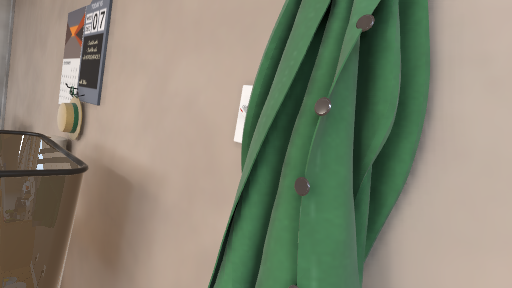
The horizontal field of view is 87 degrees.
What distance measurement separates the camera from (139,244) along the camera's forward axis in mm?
820

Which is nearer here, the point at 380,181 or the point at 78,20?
the point at 380,181

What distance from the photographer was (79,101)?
1.18 m

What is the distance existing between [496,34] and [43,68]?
84.52 inches

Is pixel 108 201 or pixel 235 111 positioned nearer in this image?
pixel 235 111

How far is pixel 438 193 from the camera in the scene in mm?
341

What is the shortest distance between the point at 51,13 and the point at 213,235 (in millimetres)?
1819

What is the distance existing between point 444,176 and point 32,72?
2.44 meters

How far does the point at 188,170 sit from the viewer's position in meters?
0.68

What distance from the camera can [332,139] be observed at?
28.4cm

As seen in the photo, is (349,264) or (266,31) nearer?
(349,264)

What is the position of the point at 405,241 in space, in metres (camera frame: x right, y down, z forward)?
(0.199, 0.130, 0.362)

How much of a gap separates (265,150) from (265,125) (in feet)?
0.11

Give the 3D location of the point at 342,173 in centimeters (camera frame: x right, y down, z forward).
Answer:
(9.0, 3.1, 28.2)

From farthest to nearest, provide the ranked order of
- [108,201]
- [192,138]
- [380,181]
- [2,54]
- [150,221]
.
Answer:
1. [2,54]
2. [108,201]
3. [150,221]
4. [192,138]
5. [380,181]

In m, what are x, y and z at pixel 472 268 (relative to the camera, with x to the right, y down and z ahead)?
(0.252, 0.145, 0.316)

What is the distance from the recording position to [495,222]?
305 mm

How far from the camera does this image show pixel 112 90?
1.00 m

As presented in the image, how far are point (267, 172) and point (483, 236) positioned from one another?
258 mm

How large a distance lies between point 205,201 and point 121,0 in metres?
0.83

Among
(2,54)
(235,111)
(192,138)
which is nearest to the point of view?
(235,111)

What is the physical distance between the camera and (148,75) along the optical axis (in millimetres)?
832

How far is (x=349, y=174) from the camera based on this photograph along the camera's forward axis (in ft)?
0.94
